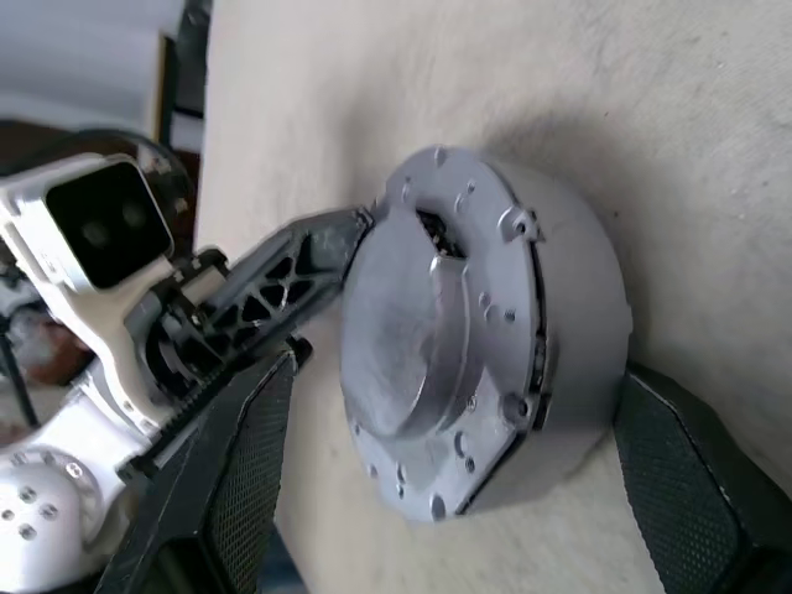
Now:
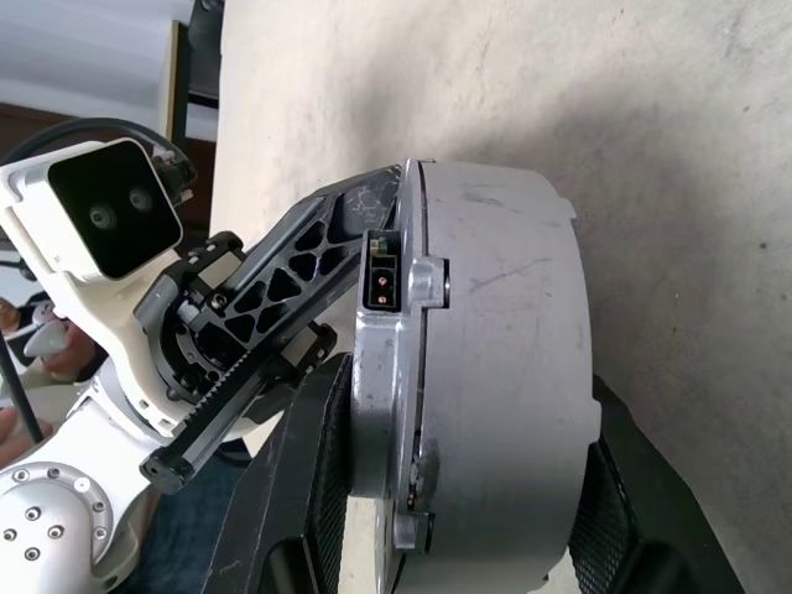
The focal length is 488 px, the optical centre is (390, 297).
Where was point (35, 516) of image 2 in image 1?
[30, 498]
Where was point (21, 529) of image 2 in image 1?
[18, 510]
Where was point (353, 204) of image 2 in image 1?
moved
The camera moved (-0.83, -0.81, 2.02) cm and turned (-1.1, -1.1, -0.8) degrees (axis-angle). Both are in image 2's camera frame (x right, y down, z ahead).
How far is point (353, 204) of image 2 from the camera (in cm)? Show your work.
Match in image 1: it moved, so can't triangulate
Depth by eye: about 12.3 cm
